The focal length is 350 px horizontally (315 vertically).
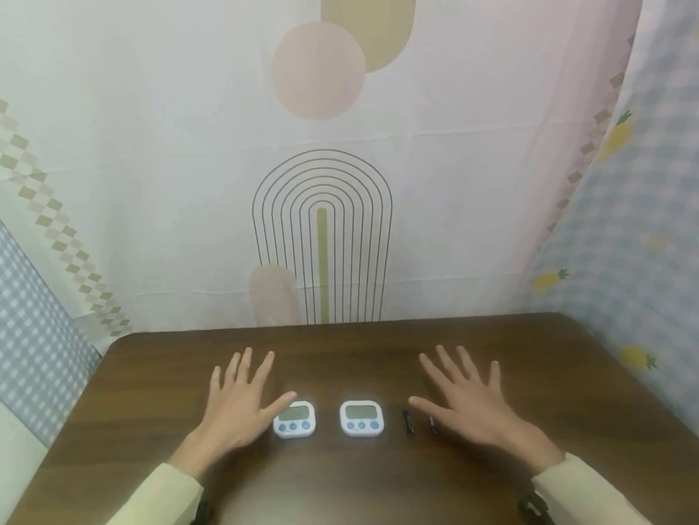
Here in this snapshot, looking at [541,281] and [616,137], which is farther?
[541,281]

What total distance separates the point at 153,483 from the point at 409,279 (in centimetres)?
54.9

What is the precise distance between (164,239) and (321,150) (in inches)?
12.74

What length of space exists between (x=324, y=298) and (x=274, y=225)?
0.704ft

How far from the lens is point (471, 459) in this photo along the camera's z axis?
525 millimetres

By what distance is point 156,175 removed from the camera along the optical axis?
50.7 cm

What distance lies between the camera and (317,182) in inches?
22.48

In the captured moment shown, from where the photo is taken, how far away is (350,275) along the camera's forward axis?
0.703 metres

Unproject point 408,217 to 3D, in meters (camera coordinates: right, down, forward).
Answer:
(0.102, -0.088, 0.632)

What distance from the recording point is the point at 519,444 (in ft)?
1.490

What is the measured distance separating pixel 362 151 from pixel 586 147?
1.169 ft

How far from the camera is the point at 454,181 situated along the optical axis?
23.71 inches

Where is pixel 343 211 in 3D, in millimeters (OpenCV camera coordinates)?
(-12, -99, 610)

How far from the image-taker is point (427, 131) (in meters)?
0.541

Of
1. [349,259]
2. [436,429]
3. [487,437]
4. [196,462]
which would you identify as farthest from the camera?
[349,259]

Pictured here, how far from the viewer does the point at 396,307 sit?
2.523ft

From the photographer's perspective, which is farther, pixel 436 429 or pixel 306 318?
pixel 306 318

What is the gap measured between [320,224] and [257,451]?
420mm

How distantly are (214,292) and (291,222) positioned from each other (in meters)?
0.231

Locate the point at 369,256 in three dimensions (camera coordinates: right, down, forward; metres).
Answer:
(0.037, -0.014, 0.677)

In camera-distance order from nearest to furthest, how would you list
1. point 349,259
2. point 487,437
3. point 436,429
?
1. point 487,437
2. point 436,429
3. point 349,259

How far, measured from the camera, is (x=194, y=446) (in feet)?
1.373

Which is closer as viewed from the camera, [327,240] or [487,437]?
[487,437]
